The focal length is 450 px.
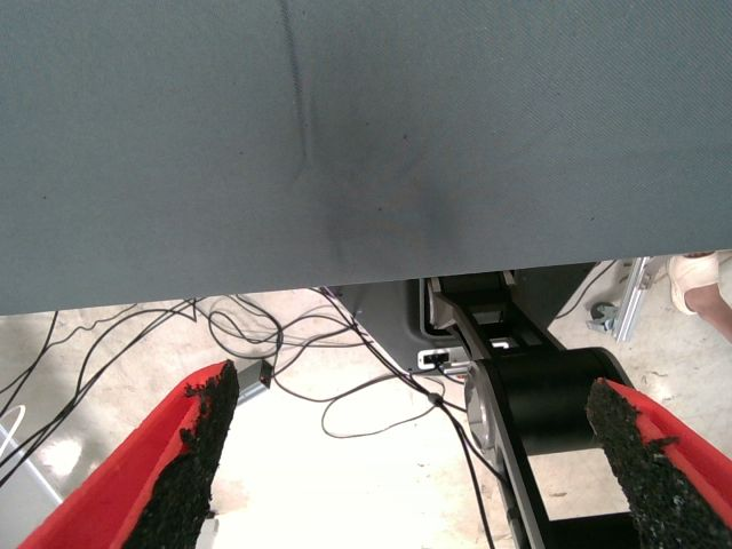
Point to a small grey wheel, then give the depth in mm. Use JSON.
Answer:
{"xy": [598, 313], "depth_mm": 1322}

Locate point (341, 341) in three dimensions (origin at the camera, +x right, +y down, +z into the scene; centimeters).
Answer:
(-10.0, 19.3, 138.3)

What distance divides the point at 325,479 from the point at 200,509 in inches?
72.80

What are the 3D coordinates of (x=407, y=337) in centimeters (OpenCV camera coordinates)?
(7.5, 13.0, 98.9)

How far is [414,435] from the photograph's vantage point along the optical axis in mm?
1643

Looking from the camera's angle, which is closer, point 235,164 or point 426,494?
point 235,164

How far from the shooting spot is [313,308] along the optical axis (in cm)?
130.7

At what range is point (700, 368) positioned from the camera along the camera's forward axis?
60.39 inches

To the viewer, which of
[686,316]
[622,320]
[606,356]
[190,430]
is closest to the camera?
[190,430]

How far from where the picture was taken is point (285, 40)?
0.180 metres

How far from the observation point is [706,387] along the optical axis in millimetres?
1586

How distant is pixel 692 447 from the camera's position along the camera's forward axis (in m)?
0.074

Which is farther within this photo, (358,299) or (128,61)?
(358,299)

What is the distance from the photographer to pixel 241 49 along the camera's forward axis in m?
0.181

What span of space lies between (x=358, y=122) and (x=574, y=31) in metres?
0.099

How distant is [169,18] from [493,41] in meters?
0.131

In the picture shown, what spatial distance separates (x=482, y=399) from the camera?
1.733 feet

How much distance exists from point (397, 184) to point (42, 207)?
0.562 feet

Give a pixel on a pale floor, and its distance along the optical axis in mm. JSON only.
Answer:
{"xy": [378, 482], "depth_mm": 1788}
